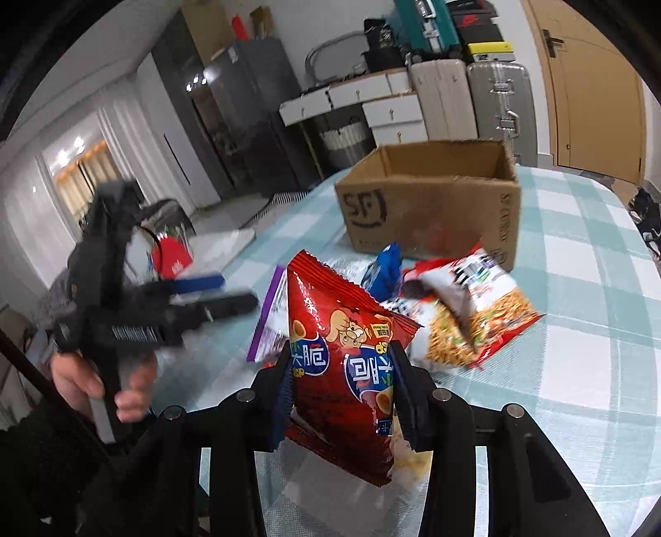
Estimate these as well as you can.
what depth is the spot at <293, 174> at
[a] 208.4 centimeters
[b] 416.6 centimeters
[c] 52.2 centimeters
[d] 104.3 centimeters
[a]
checking depth order, the spot at <425, 273> or the spot at <200, 389> nearer the camera?
[a] the spot at <425, 273>
[b] the spot at <200, 389>
[a]
How much distance lies between the spot at <200, 389> and the spot at <293, 174>, point to point?
[a] 445.9 centimeters
[b] 309.5 centimeters
[c] 214.8 centimeters
[d] 149.0 centimeters
[c]
Tell me the distance from the viewpoint to the spot at <457, 389>.
[a] 8.7 centimeters
[b] 12.7 centimeters
[c] 18.7 centimeters
[c]
Work out which of the spot at <310, 211> and the spot at <401, 227> is closer to the camera.
[a] the spot at <401, 227>
[b] the spot at <310, 211>
[a]
